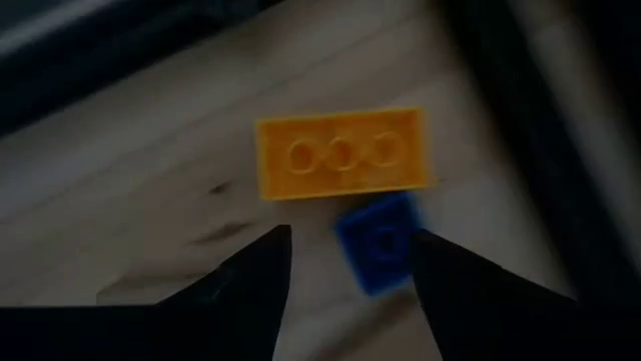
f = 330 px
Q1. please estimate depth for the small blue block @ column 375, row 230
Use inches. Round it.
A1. 6 inches

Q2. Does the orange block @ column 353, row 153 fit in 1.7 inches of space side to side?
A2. yes

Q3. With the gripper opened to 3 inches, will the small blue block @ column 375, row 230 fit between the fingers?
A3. yes

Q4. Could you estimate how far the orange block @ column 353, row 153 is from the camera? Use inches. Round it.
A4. 5 inches

